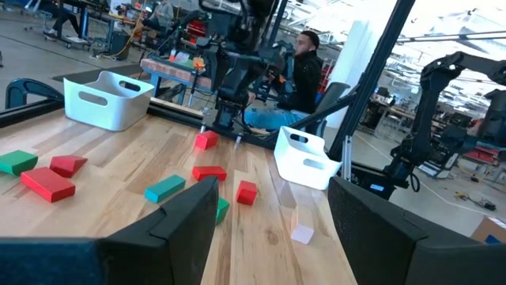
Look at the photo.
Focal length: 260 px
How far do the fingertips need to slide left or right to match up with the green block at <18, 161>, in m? Maybe 0.325 meters left.
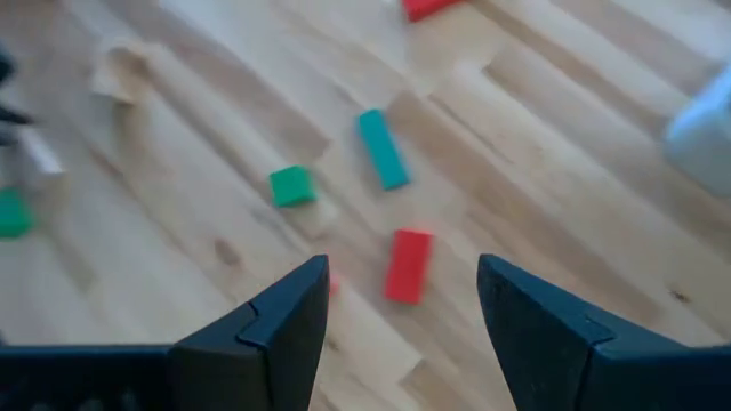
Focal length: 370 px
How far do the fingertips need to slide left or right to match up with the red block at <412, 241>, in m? Maybe 0.025 meters right.
